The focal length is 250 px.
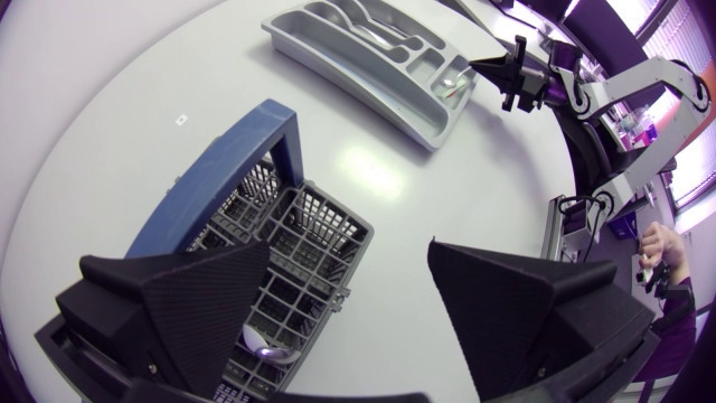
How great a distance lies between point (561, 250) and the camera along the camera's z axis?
1.015ft

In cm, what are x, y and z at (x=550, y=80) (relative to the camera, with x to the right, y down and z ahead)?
(35.5, -17.9, 30.9)

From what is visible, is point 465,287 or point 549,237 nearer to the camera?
point 465,287

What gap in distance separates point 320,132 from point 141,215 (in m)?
0.28

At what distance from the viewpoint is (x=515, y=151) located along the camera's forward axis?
1.395 feet

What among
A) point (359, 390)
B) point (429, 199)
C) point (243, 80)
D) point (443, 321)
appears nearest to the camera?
point (359, 390)

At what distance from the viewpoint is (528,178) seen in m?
0.41

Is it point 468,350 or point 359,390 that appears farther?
point 359,390

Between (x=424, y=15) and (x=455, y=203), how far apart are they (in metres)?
0.56

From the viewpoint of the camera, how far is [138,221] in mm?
248

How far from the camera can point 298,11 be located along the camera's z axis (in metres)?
0.38

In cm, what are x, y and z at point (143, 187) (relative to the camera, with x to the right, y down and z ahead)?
(-28.0, 0.7, 26.7)

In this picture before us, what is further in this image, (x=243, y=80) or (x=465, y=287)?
(x=243, y=80)

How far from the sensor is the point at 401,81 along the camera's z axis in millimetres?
384

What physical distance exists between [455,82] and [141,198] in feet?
1.92

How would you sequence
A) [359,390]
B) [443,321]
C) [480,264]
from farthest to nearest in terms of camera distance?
1. [443,321]
2. [359,390]
3. [480,264]

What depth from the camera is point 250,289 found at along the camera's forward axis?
8.5 centimetres

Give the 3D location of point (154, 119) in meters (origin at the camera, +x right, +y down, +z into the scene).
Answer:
(-0.305, -0.101, 0.309)

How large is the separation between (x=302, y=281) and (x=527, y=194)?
0.43 metres

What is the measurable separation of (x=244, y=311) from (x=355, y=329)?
0.22m

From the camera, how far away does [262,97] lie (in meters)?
0.36

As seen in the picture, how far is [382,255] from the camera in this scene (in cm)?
29.7

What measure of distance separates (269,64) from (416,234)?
36.1 cm
